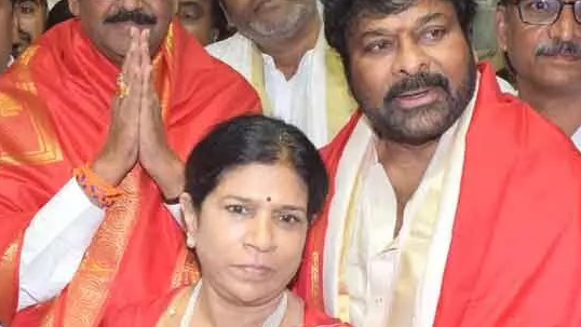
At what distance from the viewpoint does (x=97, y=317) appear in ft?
9.04

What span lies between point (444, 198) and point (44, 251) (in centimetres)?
96

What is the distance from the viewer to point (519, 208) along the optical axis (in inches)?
96.3

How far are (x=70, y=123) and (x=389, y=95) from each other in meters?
0.91

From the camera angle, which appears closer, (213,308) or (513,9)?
(213,308)

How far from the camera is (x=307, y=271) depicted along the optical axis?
2.70 metres

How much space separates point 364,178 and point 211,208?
55 centimetres

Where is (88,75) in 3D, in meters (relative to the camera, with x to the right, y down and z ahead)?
(-0.52, -0.23, 3.11)

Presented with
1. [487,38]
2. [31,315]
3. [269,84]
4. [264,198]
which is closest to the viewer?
[264,198]

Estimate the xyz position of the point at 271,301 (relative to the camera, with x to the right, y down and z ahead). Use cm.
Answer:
(-4, 26, 230)

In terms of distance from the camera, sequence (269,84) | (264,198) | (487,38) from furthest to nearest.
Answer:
1. (487,38)
2. (269,84)
3. (264,198)

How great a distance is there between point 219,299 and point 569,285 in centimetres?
66

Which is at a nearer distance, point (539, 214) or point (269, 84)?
point (539, 214)

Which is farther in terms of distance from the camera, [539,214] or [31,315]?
[31,315]

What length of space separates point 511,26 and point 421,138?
85cm

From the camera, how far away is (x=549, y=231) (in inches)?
95.1

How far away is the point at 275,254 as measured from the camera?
7.27ft

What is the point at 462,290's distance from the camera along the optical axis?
7.85 feet

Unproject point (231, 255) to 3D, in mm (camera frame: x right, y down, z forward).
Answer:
(-106, 166, 2215)

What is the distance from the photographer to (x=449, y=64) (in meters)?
2.54

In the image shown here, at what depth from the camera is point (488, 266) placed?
7.89ft

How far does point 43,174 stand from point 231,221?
34.0 inches

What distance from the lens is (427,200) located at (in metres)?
2.53
